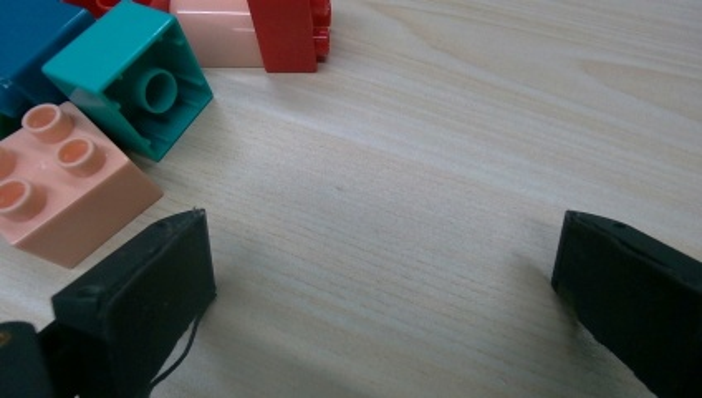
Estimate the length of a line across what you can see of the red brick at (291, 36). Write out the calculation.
Real size ≈ 2.4 cm
Edge pixels: (257, 36), (328, 36)
Size in pixels = 328 − 257 = 71 px
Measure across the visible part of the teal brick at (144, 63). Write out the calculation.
Real size ≈ 3.6 cm
Edge pixels: (95, 120), (180, 24)
Size in pixels = √((180 − 95)² + (120 − 24)²) = 128 px
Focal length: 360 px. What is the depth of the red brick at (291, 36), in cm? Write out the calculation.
Distance from the camera = focal length × real size ÷ size in pixels = 360 × 2.4 ÷ 71 = 12.2 cm
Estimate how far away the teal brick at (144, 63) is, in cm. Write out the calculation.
Distance from the camera = focal length × real size ÷ size in pixels = 360 × 3.6 ÷ 128 = 10.1 cm
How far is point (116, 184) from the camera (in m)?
0.095
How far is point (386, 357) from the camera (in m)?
0.090
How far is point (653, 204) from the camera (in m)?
0.109
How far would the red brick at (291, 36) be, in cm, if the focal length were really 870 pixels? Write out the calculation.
Distance from the camera = focal length × real size ÷ size in pixels = 870 × 2.4 ÷ 71 = 29.4 cm
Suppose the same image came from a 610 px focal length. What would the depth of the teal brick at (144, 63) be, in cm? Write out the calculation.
Distance from the camera = focal length × real size ÷ size in pixels = 610 × 3.6 ÷ 128 = 17.2 cm
